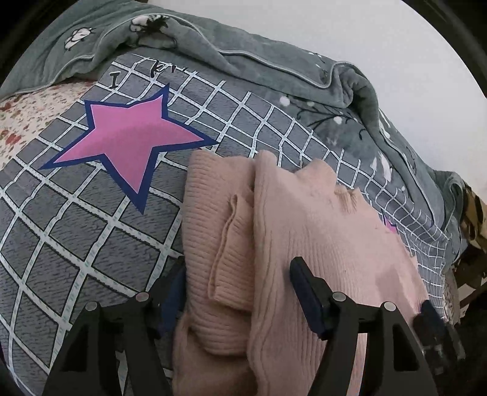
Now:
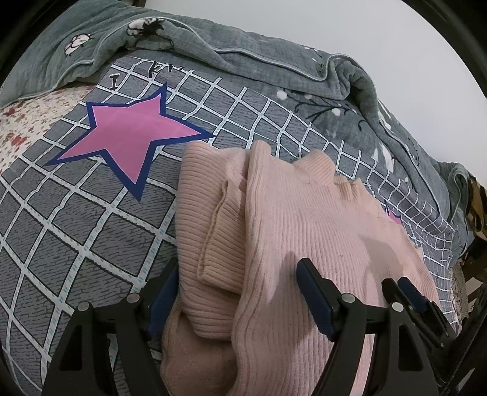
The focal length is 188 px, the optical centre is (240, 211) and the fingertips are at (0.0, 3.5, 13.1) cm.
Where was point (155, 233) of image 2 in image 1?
[160, 249]
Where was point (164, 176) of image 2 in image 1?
[167, 185]
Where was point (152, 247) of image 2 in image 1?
[158, 264]
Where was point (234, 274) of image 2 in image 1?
[245, 293]
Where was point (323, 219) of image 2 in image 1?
[325, 231]
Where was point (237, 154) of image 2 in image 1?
[243, 165]
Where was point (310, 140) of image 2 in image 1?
[311, 148]
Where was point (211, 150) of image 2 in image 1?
[218, 161]
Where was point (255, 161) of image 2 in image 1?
[261, 172]
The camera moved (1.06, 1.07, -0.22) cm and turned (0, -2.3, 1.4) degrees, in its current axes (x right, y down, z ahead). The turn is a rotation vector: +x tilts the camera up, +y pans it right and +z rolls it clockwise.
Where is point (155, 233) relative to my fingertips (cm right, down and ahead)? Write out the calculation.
Match in image 1: (160, 249)
Lens distortion: too large to triangulate
Depth by eye ≈ 11.7 cm
Right of the camera ≈ -5.8 cm
Down from the camera ≈ 1.5 cm
From the fingertips = (right, down, depth) - fingertips = (-5.8, 1.5, 11.7) - (0.0, 3.5, 13.1) = (-5.8, -2.0, -1.4) cm
Would the fingertips close on that exact spot? no
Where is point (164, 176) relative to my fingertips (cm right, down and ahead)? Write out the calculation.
Match in image 1: (167, 185)
Lens distortion: too large to triangulate
Depth by eye ≈ 14.9 cm
Right of the camera ≈ -6.5 cm
Down from the camera ≈ -3.0 cm
From the fingertips = (right, down, depth) - fingertips = (-6.5, -3.0, 14.9) - (0.0, 3.5, 13.1) = (-6.5, -6.5, 1.8) cm
Would the fingertips close on that exact spot? no
